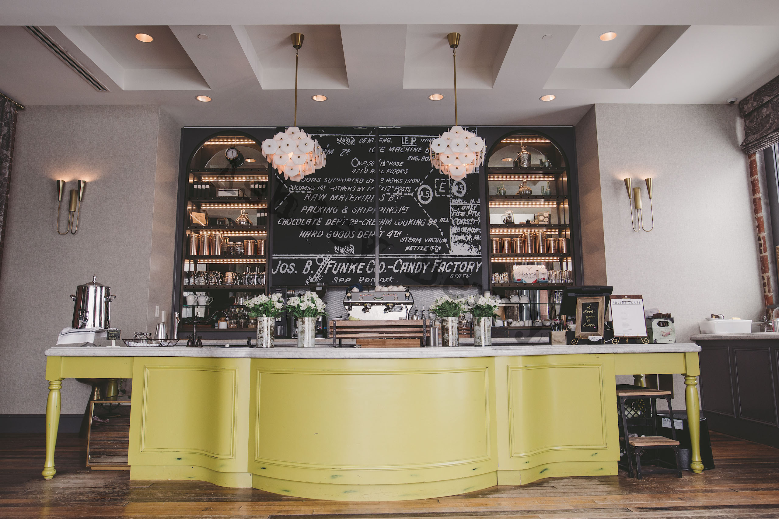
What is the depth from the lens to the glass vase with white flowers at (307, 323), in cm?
332.4
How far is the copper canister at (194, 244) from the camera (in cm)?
573.8
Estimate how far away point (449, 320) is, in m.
3.463
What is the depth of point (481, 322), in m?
3.432
